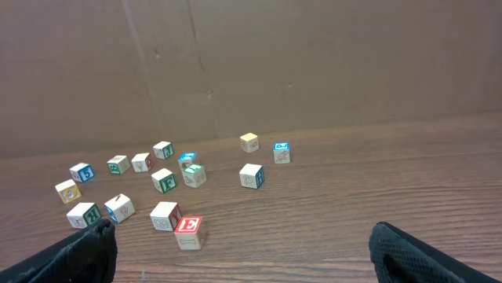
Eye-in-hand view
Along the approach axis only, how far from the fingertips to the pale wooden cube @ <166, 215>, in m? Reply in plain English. Ignoring sideways offset, the pale wooden cube @ <166, 215> is ahead of the fingertips along the tool axis by 0.211 metres.
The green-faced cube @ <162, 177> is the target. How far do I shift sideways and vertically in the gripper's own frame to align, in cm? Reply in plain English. Aligning the claw with the green-faced cube @ <162, 177> in the gripper's own frame takes 15.6 centimetres left and 17.7 centimetres down.
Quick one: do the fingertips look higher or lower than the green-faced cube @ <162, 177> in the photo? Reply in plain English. In the photo, the fingertips appear lower than the green-faced cube @ <162, 177>.
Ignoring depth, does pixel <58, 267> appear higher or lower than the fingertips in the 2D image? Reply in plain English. Pixel <58, 267> is lower in the 2D image.
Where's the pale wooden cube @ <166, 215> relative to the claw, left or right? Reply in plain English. Horizontally, the pale wooden cube @ <166, 215> is offset from the gripper to the left.
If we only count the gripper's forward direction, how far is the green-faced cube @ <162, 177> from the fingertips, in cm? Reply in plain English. The forward offset of the green-faced cube @ <162, 177> from the gripper's fingertips along the approach axis is 31.4 centimetres.
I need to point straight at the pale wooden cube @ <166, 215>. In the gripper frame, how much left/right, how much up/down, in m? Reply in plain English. To line the gripper up with the pale wooden cube @ <166, 215> in its own frame, it should move 0.118 metres left and 0.175 metres down.
